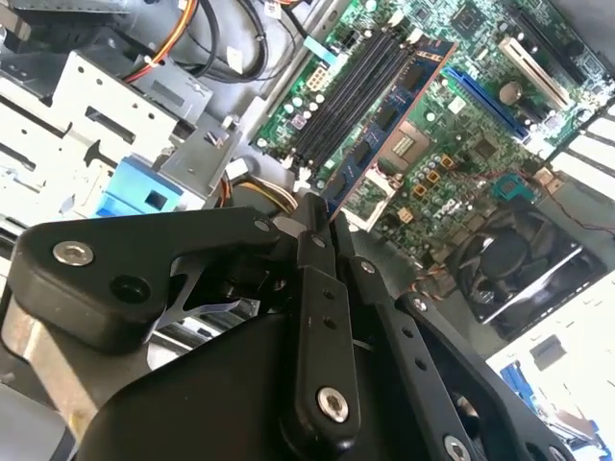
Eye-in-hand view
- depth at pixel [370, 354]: 8.7 cm
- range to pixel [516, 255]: 30.5 cm
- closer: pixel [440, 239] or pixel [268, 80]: pixel [268, 80]
